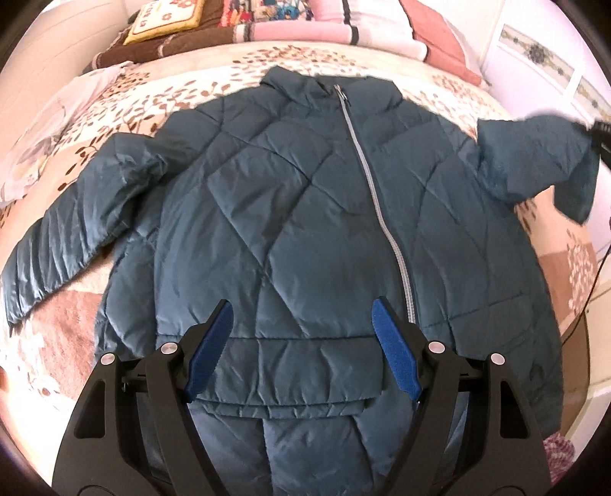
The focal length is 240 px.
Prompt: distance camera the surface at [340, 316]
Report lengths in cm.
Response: 15.7 centimeters

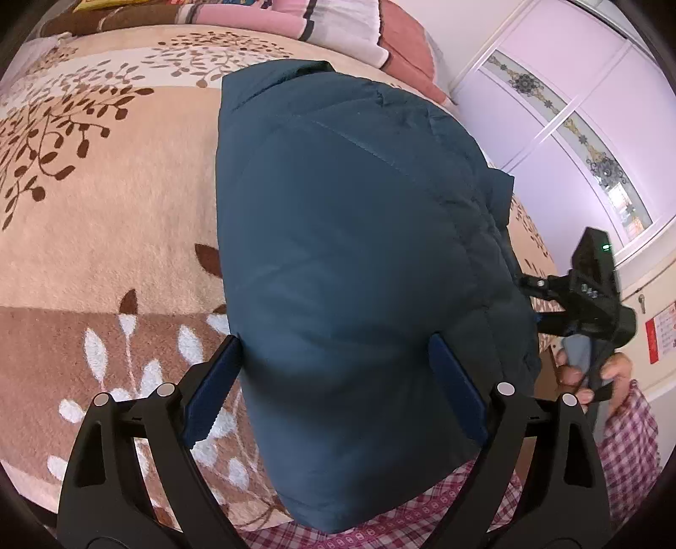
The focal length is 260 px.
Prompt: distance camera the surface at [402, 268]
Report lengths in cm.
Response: 10.9 centimeters

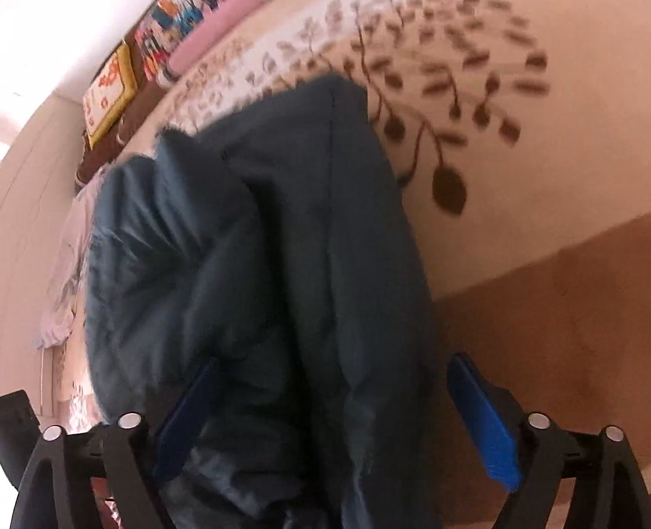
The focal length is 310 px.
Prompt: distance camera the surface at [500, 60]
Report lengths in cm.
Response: 16.5 centimeters

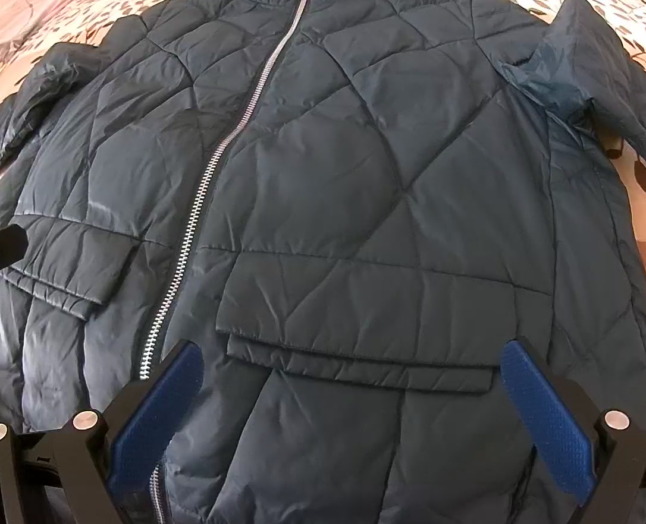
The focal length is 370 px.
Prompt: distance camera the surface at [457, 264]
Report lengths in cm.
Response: 17.2 centimeters

